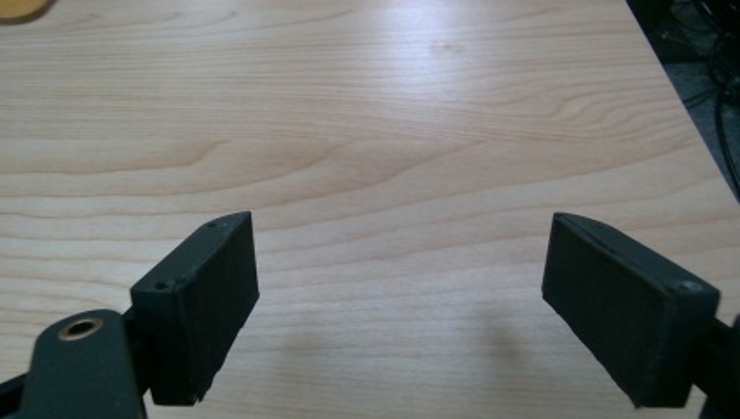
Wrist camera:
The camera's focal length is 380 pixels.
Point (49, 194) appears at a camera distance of 0.15 meters.
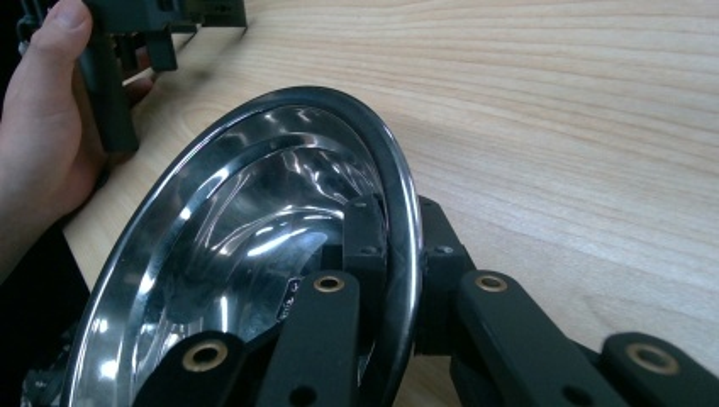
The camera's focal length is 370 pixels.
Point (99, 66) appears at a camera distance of 0.24 meters.
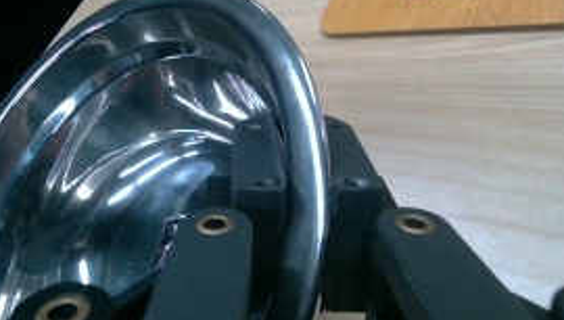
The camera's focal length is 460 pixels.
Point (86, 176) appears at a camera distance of 0.17 meters.
